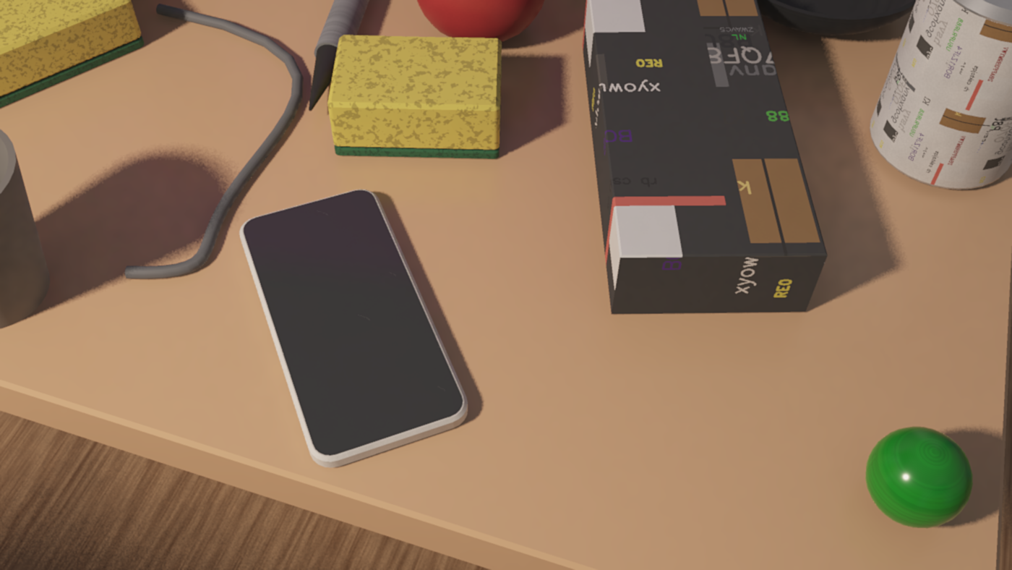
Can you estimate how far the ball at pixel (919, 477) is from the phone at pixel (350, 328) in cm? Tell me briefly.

Approximately 24.4 cm.

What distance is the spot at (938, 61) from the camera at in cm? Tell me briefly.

49.9 cm or so.

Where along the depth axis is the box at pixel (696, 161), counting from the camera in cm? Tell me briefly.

Estimated at 50.0 cm.

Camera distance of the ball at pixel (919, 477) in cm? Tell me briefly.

40.6 cm.

